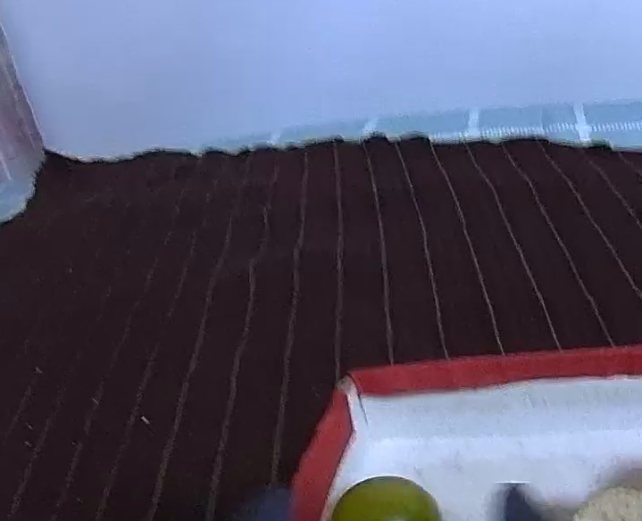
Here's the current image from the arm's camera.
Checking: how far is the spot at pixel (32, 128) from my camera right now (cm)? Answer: around 108 cm
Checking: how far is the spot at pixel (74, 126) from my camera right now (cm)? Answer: around 106 cm
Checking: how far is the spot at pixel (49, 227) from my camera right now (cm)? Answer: around 54 cm
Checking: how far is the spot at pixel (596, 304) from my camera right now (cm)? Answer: around 29 cm
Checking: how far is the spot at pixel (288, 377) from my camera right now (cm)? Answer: around 30 cm
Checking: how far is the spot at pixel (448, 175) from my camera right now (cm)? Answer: around 44 cm
